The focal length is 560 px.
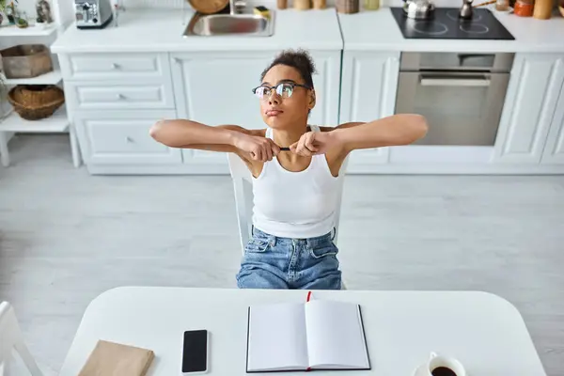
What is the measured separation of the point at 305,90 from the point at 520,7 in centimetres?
202

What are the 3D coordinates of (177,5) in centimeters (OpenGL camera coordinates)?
(-58, 102, -314)

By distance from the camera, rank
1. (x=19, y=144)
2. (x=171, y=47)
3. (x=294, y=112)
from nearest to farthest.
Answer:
(x=294, y=112) → (x=171, y=47) → (x=19, y=144)

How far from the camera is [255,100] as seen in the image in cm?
290

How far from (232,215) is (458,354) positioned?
1750mm

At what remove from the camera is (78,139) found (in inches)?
123

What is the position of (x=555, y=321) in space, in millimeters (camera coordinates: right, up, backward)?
(1105, -542, -2279)

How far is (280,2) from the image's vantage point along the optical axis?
10.2 feet

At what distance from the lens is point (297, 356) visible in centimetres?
126

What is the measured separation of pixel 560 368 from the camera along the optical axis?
6.84 feet

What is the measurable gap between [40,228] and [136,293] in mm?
1587

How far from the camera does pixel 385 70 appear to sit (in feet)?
9.22

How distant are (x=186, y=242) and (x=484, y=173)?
5.60 feet

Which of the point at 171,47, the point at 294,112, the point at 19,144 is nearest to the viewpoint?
the point at 294,112

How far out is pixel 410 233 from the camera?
2760 mm

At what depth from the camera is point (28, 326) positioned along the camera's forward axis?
7.42 feet

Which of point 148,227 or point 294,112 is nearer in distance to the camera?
point 294,112

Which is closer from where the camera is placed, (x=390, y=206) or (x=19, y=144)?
(x=390, y=206)

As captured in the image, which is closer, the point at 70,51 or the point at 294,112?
the point at 294,112

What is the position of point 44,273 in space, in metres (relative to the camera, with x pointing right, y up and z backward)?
(-1.06, -0.38, -2.53)

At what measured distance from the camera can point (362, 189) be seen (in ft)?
10.1

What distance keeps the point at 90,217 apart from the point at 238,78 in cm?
103

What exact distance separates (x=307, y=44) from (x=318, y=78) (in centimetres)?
19
